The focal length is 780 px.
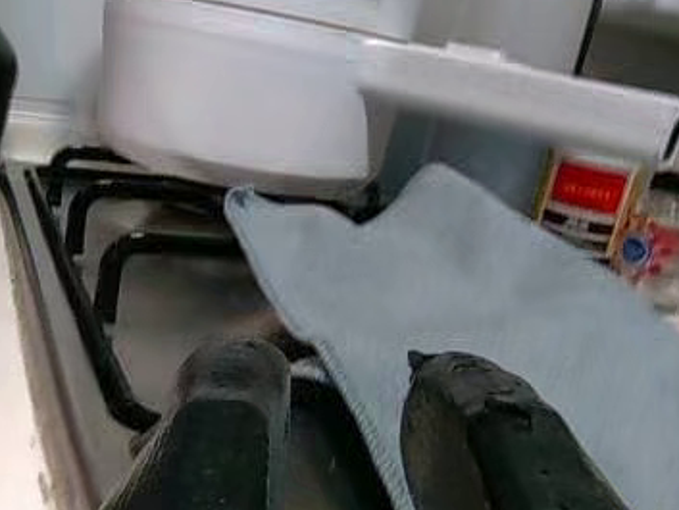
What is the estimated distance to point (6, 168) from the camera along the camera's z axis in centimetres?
52.1

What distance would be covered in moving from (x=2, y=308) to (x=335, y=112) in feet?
0.667

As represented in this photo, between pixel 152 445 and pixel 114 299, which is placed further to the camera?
pixel 114 299

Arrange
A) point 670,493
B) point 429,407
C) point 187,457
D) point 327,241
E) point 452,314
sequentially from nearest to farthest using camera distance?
point 187,457
point 429,407
point 670,493
point 452,314
point 327,241

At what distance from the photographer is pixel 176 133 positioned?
1.349 feet

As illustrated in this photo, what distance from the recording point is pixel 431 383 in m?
0.092

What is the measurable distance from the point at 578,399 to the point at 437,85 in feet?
0.746

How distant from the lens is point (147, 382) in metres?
0.244

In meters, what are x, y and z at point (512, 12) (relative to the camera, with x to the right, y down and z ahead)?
(0.115, -0.162, 0.536)

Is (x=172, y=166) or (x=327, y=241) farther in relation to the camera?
(x=172, y=166)

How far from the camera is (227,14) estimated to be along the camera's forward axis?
1.304 ft

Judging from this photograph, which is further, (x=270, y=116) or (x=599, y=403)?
(x=270, y=116)

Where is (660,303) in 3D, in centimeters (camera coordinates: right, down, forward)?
(21.2, 3.3, 52.5)

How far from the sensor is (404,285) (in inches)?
11.00

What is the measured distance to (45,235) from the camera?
1.269ft

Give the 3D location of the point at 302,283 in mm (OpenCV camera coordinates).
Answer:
(-14, 10, 273)

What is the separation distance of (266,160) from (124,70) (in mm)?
96

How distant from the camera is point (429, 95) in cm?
40.8

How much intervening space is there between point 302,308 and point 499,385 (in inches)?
6.51

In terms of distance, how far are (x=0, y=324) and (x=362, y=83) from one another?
8.99 inches

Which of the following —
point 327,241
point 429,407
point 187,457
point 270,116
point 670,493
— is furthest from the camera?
point 270,116

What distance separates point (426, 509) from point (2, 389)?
0.627 feet

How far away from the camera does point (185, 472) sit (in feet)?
0.214
